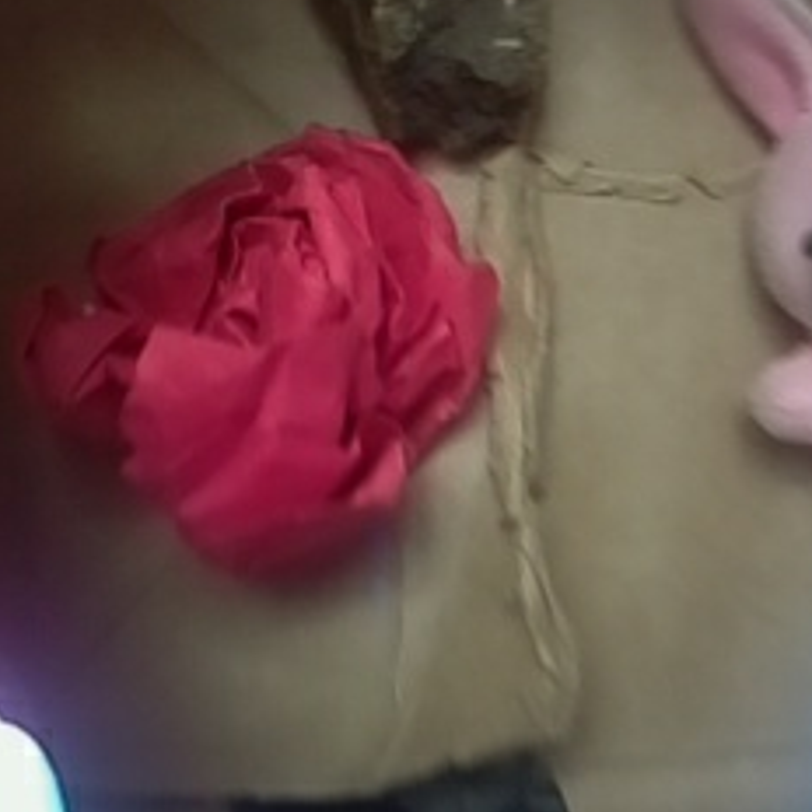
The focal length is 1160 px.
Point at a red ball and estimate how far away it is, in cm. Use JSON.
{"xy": [264, 341], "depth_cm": 13.2}
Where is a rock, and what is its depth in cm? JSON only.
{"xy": [442, 22], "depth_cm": 15.0}
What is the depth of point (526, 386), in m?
0.164
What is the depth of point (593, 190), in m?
0.172
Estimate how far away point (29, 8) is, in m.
0.169
